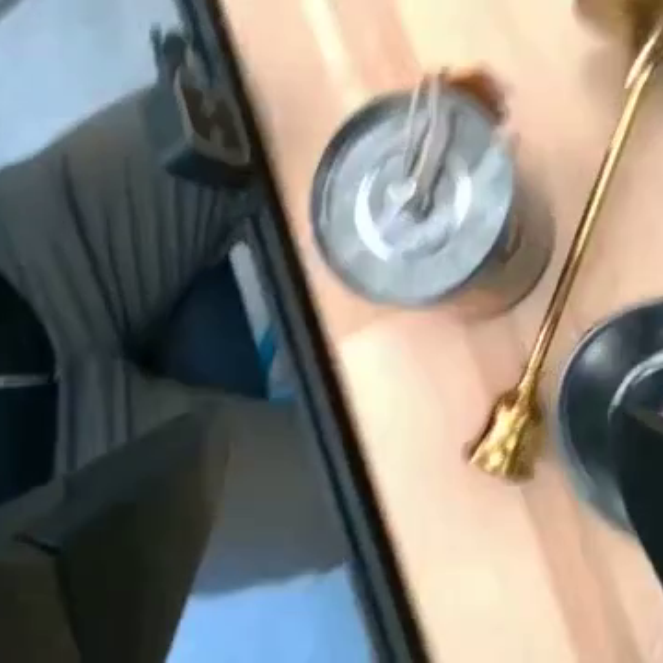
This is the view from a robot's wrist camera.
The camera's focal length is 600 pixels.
how far should the hand go to the side and up or down to be in front of the gold candlestick at (584, 240)
(in cm) Roughly is fine.
Getting the TCP in line with the gold candlestick at (584, 240) takes 8 cm to the right and 0 cm up.

how far ahead of the gripper tips is the gold candlestick at (584, 240) along its axis
(in cm) Roughly is fine.
Ignoring sideways offset, the gold candlestick at (584, 240) is ahead of the fingertips along the gripper's axis by 14 cm.

